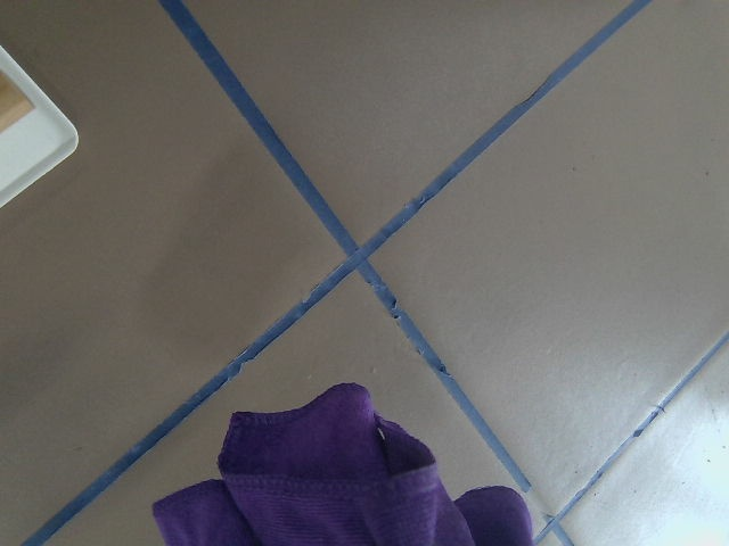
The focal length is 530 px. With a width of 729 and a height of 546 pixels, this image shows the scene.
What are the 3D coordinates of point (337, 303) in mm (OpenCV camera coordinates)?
(-19, 19, 368)

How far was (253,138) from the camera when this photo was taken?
310 mm

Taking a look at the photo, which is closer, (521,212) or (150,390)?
(150,390)

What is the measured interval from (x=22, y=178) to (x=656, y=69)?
0.468m

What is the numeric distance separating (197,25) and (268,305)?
0.167 metres

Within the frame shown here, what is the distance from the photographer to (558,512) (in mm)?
562

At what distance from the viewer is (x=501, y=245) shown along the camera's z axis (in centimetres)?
42.0

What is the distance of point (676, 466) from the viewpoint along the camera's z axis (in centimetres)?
64.6

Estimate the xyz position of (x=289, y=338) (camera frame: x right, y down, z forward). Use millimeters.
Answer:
(-51, 42, 359)

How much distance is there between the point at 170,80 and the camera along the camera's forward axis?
0.926 feet

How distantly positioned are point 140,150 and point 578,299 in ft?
1.243

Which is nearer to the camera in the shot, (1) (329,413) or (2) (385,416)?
(1) (329,413)

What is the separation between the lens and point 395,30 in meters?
0.330

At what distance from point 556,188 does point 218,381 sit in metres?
0.299

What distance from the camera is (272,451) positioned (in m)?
0.208

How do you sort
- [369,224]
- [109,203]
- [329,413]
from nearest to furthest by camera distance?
[329,413], [109,203], [369,224]

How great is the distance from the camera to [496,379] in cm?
46.1

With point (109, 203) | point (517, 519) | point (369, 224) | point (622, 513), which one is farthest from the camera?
point (622, 513)

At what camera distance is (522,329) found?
1.502ft

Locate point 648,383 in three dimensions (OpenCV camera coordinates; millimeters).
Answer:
(305, 116, 569)

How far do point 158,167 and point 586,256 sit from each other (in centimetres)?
35.7

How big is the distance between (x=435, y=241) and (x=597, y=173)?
0.164 m

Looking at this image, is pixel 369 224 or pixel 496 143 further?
pixel 496 143
